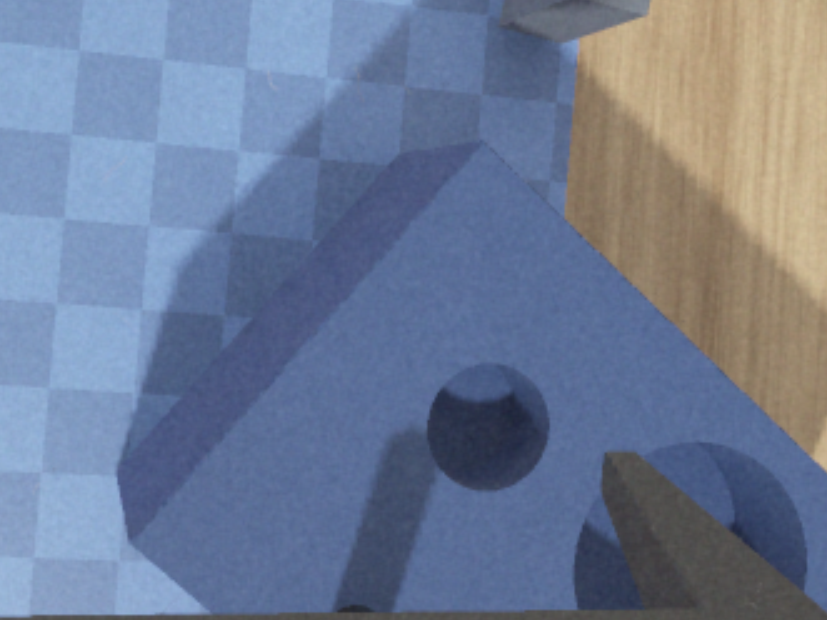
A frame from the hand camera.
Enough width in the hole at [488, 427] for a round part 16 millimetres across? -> yes
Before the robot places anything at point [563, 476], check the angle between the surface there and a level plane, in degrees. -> 0
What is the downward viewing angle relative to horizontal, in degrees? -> 74
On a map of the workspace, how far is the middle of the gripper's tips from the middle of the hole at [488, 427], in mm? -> 53
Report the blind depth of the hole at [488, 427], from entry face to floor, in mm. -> 20
